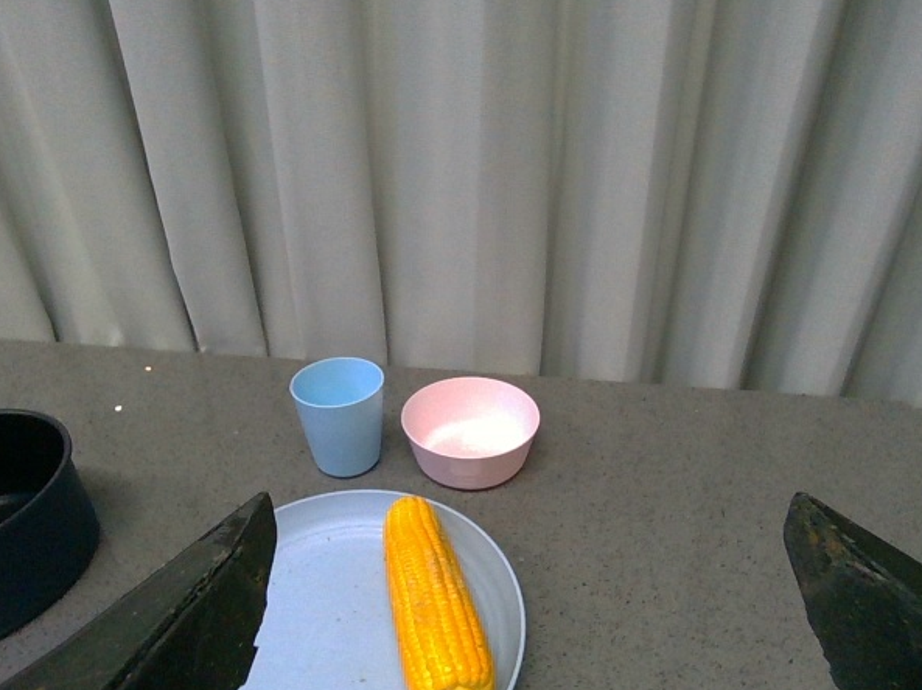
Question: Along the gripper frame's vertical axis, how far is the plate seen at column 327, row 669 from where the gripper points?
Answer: The vertical component of the plate's offset from the gripper axis, in the wrist image, is 27.9 cm down.

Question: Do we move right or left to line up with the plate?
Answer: For alignment with the plate, the direction of travel is left.

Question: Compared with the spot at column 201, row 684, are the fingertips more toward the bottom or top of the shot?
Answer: The fingertips are nearer the top of the shot than the spot at column 201, row 684.

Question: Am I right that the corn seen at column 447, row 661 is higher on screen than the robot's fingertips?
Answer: No.

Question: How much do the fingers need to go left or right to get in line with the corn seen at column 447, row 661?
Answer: The lateral offset of the corn from the gripper fingertips is 1.9 cm to the left.

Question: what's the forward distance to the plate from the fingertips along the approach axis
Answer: The along-axis distance from the fingertips to the plate works out to 15.9 cm.

